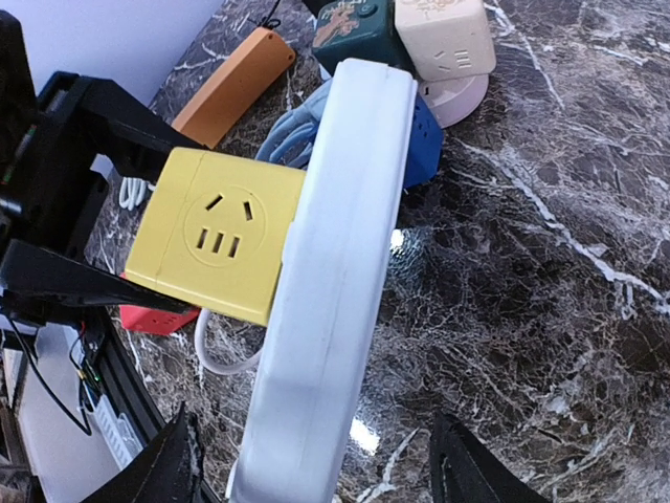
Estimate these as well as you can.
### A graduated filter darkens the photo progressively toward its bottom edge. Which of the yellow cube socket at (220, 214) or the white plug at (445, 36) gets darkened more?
the yellow cube socket

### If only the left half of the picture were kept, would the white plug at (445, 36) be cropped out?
yes

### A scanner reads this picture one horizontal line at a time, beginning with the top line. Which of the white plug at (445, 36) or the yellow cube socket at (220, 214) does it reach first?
the white plug

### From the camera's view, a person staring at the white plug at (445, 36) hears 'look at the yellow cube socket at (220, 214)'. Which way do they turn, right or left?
left

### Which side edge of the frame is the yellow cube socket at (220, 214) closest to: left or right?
left

